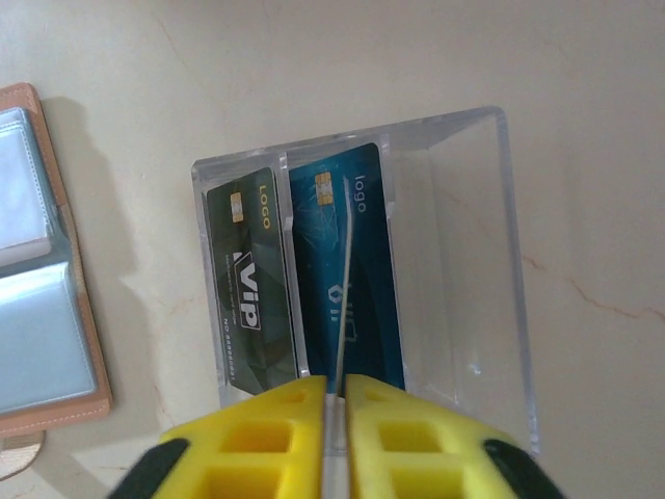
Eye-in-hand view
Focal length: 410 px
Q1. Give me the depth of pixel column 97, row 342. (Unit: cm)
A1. Approx. 19.0cm.

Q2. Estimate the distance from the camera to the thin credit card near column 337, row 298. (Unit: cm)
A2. Approx. 14.1cm.

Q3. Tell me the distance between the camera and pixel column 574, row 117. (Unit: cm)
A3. Approx. 17.0cm.

